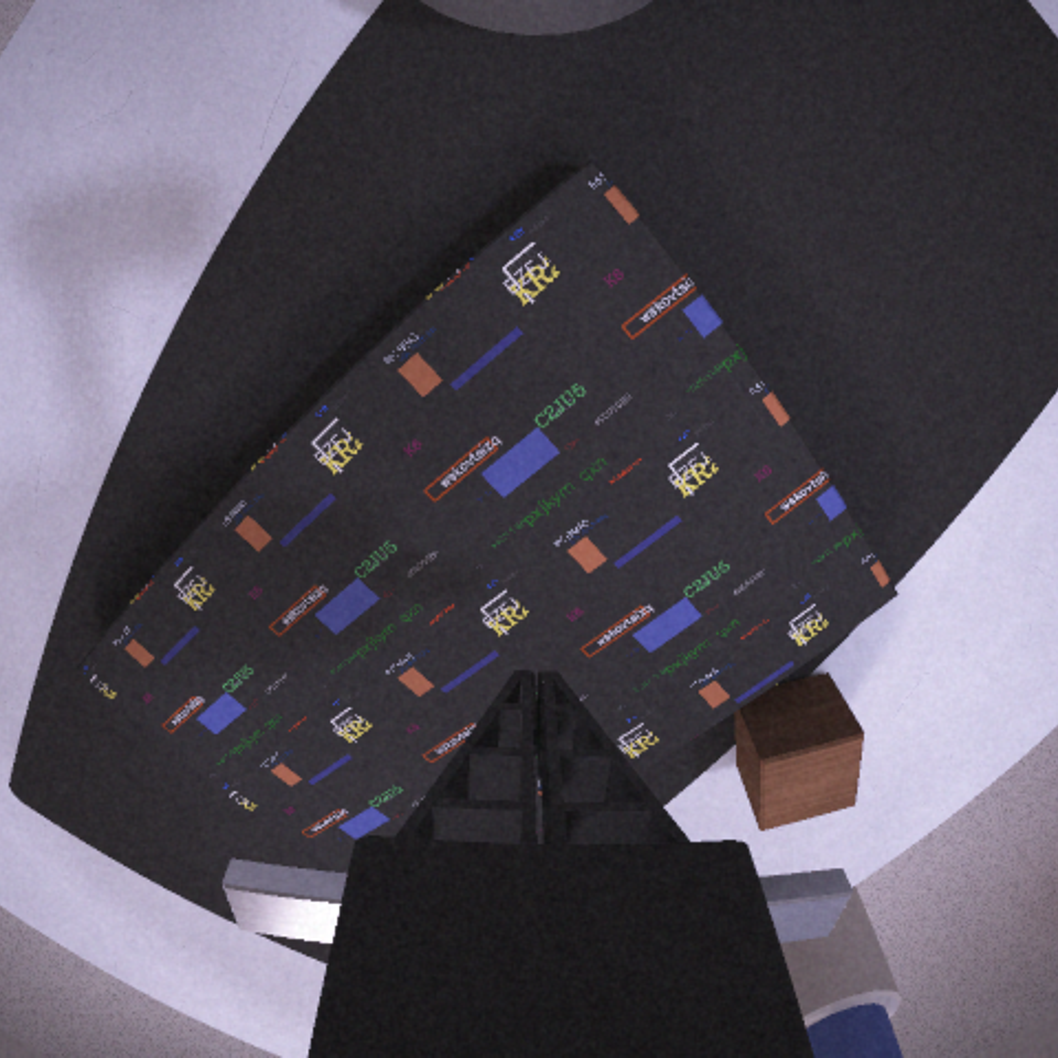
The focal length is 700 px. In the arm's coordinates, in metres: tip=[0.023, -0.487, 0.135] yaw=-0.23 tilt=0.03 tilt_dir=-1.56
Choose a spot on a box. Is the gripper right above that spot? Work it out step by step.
Box: pixel (497, 538)
Where the gripper would land: (528, 557)
Error right in the image ≈ -0.010 m
Error up in the image ≈ 0.006 m
Image right, in the arm's axes = (cos(yaw), sin(yaw)) = (cos(-0.23), sin(-0.23)) = (0.974, -0.228)
Image up, in the arm's axes = (-sin(yaw), cos(yaw)) = (0.228, 0.974)
Move = error right · image right + error up · image up = -0.010 · (0.974, -0.228) + 0.006 · (0.228, 0.974) = (-0.008, 0.008) m
New position = tip + move = (0.023, -0.487) + (-0.008, 0.008) = (0.015, -0.479) m
Distance to move = √((-0.008)² + 0.008²) = 0.011 m
Lined up (within 0.02 m)? 0.011 < 0.02, so yes
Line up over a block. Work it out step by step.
Block: pixel (799, 752)
Where the gripper would land: (528, 557)
Error right in the image ≈ 0.096 m
Error up in the image ≈ -0.064 m
Image right, in the arm's axes = (cos(yaw), sin(yaw)) = (cos(-0.23), sin(-0.23)) = (0.974, -0.228)
Image up, in the arm's axes = (-sin(yaw), cos(yaw)) = (0.228, 0.974)
Move = error right · image right + error up · image up = 0.096 · (0.974, -0.228) + (-0.064) · (0.228, 0.974) = (0.079, -0.084) m
New position = tip + move = (0.023, -0.487) + (0.079, -0.084) = (0.102, -0.571) m
Distance to move = √(0.079² + (-0.084)²) = 0.115 m
Lined up to begin with (within 0.02 m)? 0.115 ≥ 0.02, so no
